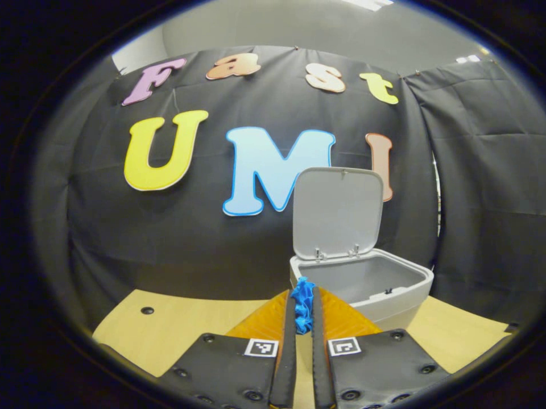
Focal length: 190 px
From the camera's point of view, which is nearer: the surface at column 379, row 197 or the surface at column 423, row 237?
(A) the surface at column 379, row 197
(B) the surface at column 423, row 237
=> A
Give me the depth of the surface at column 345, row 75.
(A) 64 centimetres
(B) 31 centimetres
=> A
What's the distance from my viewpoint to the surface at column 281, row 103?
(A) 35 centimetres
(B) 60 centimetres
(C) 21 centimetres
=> B
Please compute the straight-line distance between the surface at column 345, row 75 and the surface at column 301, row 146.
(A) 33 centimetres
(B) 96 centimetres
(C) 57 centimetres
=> C
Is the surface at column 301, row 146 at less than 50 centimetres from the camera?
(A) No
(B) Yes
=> A
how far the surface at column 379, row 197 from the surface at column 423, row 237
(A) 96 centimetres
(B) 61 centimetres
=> B
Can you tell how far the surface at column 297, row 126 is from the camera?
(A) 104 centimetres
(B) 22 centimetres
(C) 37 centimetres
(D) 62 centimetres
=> D
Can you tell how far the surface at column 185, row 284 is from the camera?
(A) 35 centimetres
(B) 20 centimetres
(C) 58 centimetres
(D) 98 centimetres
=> C
